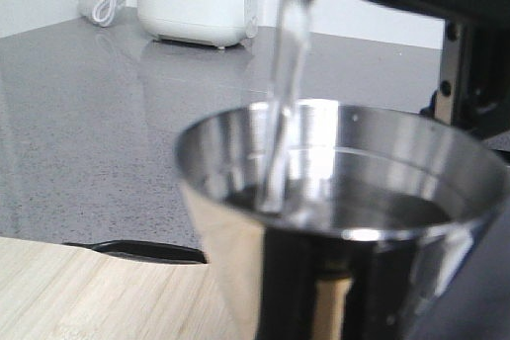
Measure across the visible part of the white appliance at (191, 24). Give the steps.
True size ≈ 21.1 cm
Endpoints: (142, 24), (256, 24)
Apparent size = 256 - 142 = 114 px
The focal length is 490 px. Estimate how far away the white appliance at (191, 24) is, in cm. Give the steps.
Depth = focal length · true size / apparent size = 490 · 21.1 / 114 = 90.7 cm
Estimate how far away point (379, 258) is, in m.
0.066
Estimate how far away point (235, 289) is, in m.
0.079
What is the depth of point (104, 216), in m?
0.369
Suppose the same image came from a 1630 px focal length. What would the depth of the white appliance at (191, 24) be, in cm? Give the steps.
Depth = focal length · true size / apparent size = 1630 · 21.1 / 114 = 301.7 cm
